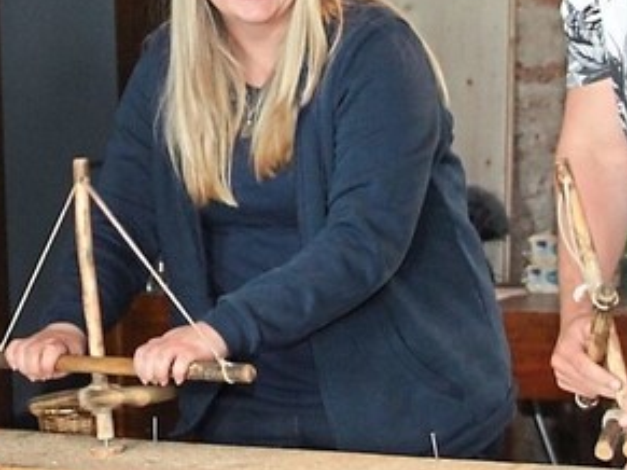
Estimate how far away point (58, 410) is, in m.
3.141
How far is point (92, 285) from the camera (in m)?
3.145
